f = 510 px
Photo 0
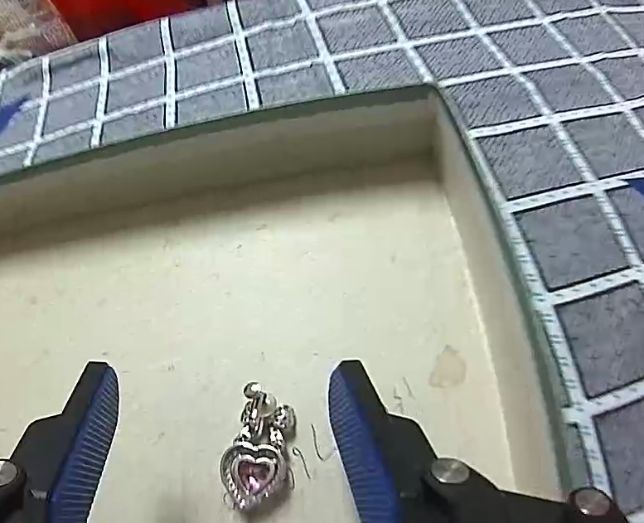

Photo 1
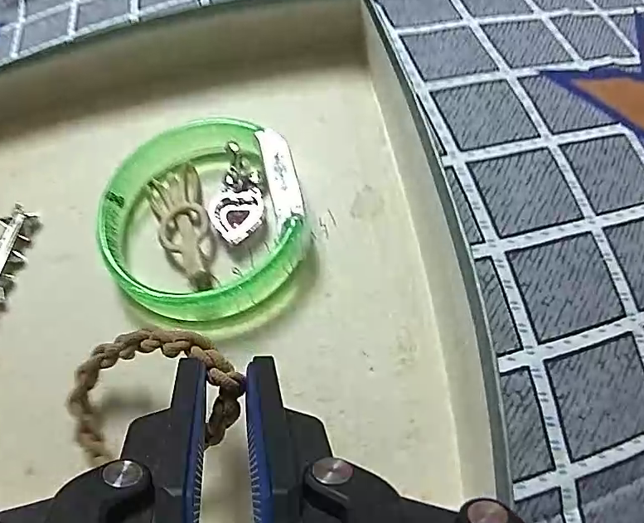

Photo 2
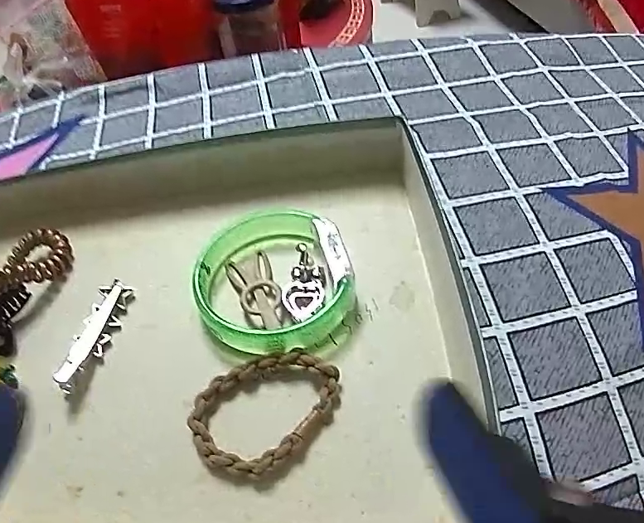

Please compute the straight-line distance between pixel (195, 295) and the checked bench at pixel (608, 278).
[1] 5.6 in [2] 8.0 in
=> 2
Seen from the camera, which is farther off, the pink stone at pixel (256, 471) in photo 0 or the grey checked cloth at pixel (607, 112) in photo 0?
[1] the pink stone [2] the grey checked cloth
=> 2
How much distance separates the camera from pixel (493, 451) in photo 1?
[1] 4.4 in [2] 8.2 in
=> 1
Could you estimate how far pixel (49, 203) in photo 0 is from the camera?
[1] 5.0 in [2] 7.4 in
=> 2
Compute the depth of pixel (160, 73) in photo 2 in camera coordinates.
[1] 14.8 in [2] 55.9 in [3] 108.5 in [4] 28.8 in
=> 1
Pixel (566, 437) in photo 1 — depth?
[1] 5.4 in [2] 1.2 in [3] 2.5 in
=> 1
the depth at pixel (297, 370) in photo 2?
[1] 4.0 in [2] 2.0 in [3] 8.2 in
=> 3
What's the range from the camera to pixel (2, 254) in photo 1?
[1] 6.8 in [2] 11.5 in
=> 1
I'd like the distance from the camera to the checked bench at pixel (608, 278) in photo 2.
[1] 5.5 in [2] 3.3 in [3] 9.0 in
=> 3
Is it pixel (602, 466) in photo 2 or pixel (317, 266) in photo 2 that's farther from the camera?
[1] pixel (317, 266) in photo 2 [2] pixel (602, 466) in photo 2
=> 1
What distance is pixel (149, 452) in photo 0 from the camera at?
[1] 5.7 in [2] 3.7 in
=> 1
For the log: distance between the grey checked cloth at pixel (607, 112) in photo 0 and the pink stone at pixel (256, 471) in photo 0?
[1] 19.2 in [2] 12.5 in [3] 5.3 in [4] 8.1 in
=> 4
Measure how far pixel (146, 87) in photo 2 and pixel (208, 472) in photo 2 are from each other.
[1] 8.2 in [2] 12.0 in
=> 2
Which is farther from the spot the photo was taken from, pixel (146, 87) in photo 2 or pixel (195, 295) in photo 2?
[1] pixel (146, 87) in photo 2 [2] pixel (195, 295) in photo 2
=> 1
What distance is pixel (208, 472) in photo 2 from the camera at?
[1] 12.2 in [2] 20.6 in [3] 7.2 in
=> 3
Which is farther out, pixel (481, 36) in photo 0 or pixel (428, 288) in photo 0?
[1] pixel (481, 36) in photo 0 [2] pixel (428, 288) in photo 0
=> 1
